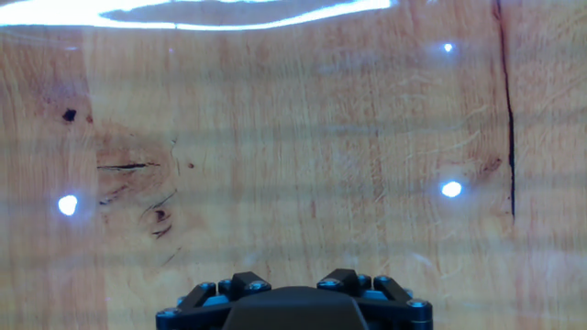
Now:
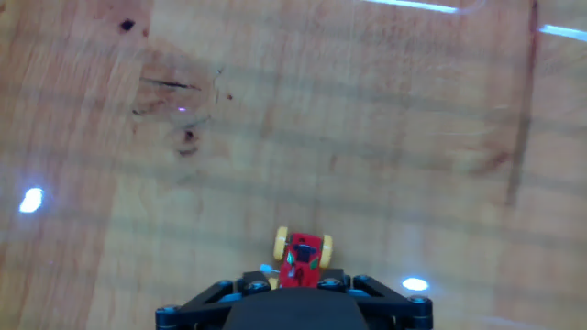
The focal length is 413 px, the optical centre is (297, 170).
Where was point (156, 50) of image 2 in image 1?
[105, 135]
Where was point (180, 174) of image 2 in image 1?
[161, 255]
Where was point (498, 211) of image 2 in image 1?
[498, 221]
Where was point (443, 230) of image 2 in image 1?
[443, 253]
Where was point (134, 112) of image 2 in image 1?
[100, 203]
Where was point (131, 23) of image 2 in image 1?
[73, 112]
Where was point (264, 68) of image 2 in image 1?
[219, 127]
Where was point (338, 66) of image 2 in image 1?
[295, 107]
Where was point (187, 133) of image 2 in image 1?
[158, 212]
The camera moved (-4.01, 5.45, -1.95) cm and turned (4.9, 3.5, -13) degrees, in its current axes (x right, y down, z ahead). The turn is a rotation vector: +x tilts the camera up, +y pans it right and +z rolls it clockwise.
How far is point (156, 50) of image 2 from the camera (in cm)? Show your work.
Same point in image 1: (105, 135)
Lens distortion: small
With the camera's turn undone = (105, 135) rotated by (-4.9, -3.5, 13) degrees = (85, 124)
Parallax in y = 124 - 50 = 74 px
Pixels from centre = 124 - 170 = -46 px
Depth = (focal length · move down - pixels from centre · move ahead) / parallax = (413 · 5.45 - (-46) · (-1.95)) / 74 = (2250.85 - 89.7) / 74 = 2161.15 / 74 = 29.2 cm
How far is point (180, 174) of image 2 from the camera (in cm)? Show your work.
Same point in image 1: (161, 255)
Lens distortion: small
With the camera's turn undone = (161, 255) rotated by (-4.9, -3.5, 13) degrees = (109, 257)
Parallax in y = 257 - 174 = 83 px
Pixels from centre = 257 - 170 = 87 px
Depth = (focal length · move down - pixels from centre · move ahead) / parallax = (413 · 5.45 - 87 · (-1.95)) / 83 = (2250.85 - (-169.65)) / 83 = 2420.5 / 83 = 29.2 cm
